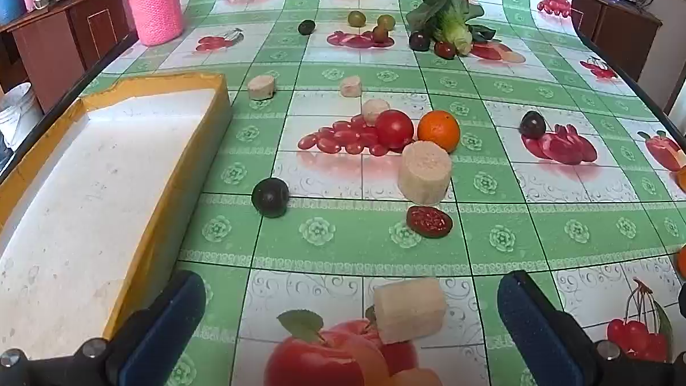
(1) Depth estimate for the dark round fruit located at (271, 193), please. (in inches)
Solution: ~8.8 in.
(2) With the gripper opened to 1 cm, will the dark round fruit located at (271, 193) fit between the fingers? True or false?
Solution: False.
